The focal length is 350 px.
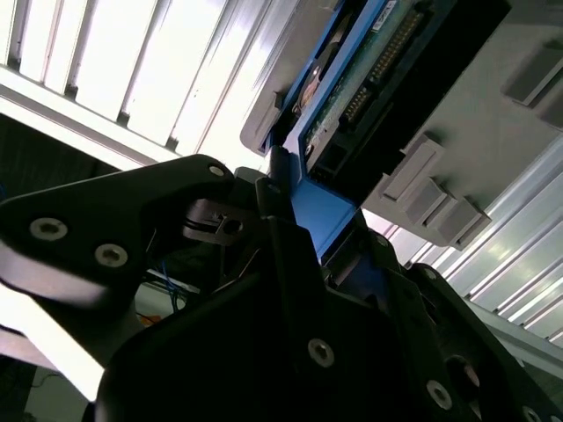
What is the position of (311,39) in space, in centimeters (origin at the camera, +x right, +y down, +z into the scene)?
(2.0, -11.0, 22.5)

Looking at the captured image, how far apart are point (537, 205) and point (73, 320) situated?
1.132ft

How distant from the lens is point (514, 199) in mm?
290

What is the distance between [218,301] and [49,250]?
0.034 meters

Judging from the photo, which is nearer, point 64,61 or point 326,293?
point 326,293

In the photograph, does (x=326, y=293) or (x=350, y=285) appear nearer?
(x=326, y=293)

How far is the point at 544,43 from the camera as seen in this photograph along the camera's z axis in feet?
0.742

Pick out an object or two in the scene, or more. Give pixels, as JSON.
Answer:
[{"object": "disk", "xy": [361, 71]}]

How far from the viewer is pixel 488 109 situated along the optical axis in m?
0.248

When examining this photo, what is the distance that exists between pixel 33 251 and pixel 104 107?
0.231 m

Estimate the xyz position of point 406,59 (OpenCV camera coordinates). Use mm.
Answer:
(34, -41, 94)

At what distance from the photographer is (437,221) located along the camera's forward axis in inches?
10.70

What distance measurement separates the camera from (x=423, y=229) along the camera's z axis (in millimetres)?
299

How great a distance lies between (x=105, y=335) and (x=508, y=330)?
42.8 centimetres

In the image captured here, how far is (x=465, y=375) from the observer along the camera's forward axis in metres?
0.093

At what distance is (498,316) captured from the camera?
0.362 metres

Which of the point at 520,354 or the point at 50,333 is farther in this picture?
the point at 520,354

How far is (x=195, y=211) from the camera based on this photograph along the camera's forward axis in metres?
0.105
